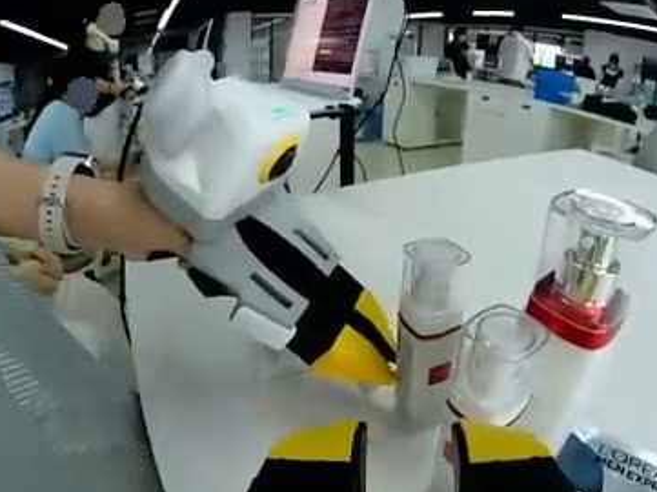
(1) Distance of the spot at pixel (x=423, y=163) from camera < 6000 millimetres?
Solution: Yes.
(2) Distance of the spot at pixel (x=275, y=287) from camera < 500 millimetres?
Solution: Yes.
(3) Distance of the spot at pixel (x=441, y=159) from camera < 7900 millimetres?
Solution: Yes.
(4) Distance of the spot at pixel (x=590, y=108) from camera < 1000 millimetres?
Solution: No.
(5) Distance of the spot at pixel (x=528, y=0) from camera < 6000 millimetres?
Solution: Yes.
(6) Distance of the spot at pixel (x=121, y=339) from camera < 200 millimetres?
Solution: No.
